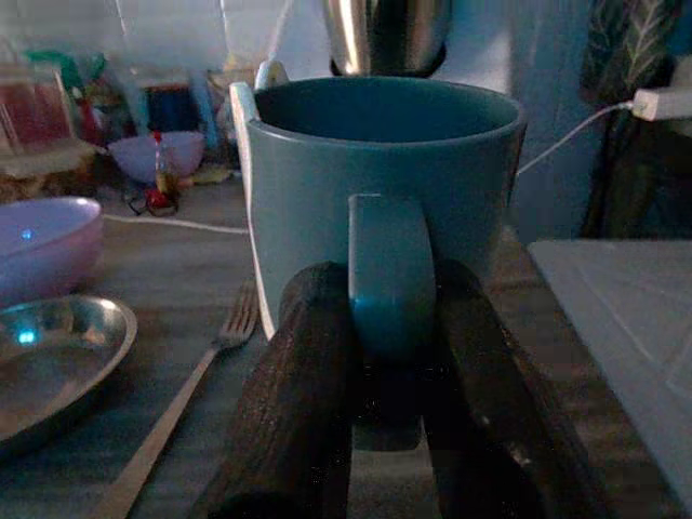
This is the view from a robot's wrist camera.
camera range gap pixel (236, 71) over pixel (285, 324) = 582 millimetres
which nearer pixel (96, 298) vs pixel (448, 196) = pixel (448, 196)
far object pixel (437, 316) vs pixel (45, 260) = pixel (45, 260)
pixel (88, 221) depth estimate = 357 millimetres
